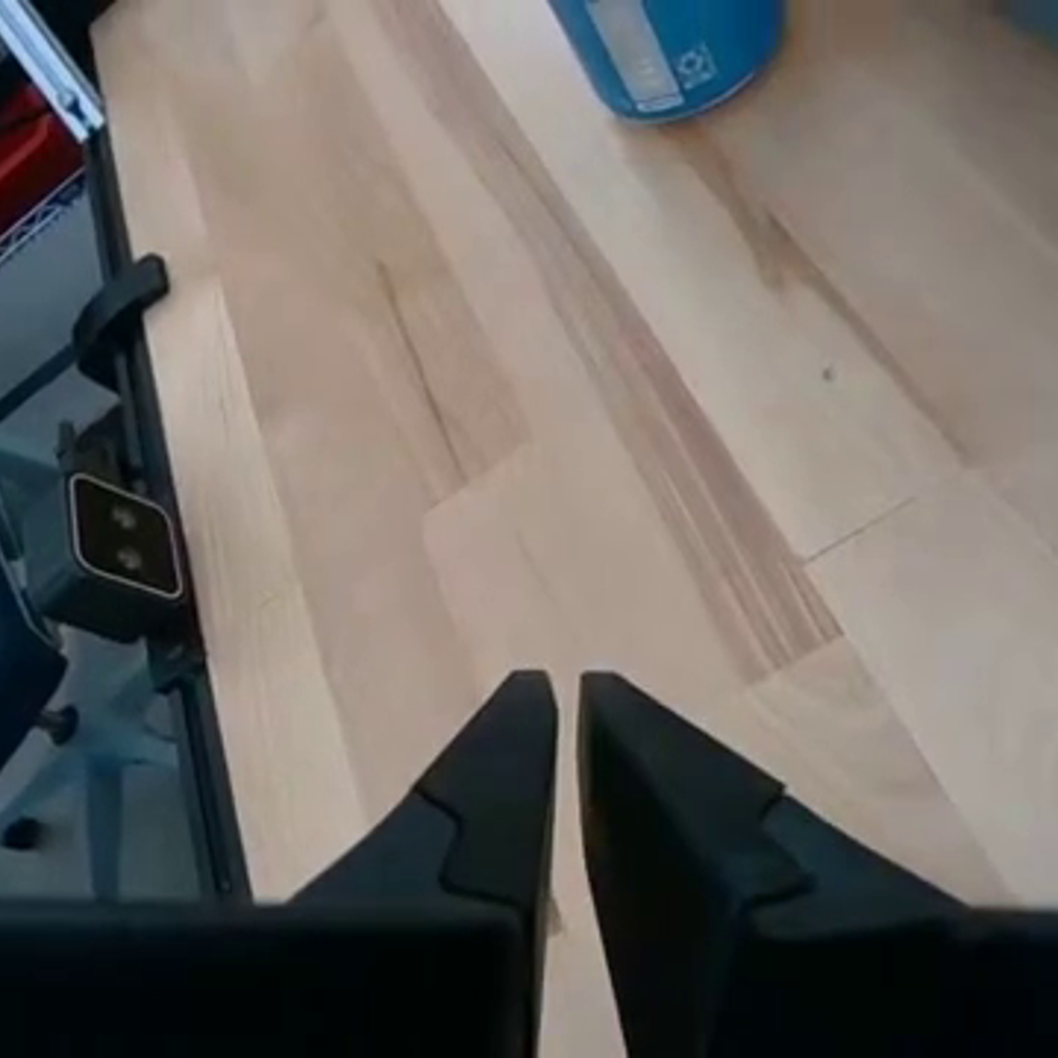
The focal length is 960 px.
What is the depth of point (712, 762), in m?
0.080
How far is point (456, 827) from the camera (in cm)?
6.7
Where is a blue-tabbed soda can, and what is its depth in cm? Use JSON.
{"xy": [668, 54], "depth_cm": 29.0}
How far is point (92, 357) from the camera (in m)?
0.440
